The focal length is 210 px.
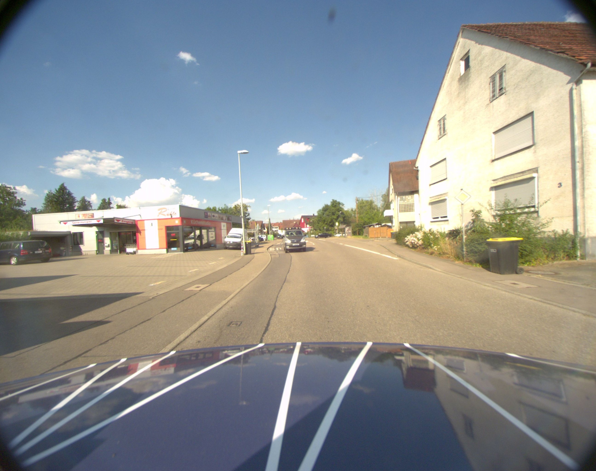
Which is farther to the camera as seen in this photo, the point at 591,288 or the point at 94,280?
the point at 94,280

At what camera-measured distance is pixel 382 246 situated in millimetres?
19733

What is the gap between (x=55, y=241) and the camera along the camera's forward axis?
2209 cm

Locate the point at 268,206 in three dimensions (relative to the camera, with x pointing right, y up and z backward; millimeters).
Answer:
(-6778, 6838, -46370)

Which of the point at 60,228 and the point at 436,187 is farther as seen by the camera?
the point at 60,228

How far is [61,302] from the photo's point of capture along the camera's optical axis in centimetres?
584

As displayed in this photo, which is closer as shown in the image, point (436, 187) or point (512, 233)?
point (512, 233)

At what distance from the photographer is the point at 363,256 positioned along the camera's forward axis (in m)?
14.2

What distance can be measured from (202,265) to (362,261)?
360 inches

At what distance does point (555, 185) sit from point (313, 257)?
11889 mm

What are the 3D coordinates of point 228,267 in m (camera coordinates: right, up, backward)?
(-3.69, -1.55, -10.97)

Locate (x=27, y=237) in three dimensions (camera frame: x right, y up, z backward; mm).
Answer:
(-23445, 37, -18060)

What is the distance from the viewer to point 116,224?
60.8ft

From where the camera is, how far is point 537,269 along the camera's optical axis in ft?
23.2

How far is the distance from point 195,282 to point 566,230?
1374cm

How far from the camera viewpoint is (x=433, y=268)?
28.1ft

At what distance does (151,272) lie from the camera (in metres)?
10.0

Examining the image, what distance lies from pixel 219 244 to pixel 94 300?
19465 mm

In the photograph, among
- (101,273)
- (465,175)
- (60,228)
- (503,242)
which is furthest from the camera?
(60,228)

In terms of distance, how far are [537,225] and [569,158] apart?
101 inches

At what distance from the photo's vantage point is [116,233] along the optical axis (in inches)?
871

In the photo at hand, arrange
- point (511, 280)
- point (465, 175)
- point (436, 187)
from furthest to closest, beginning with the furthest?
point (436, 187)
point (465, 175)
point (511, 280)

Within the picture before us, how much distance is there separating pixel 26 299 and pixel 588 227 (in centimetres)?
1825
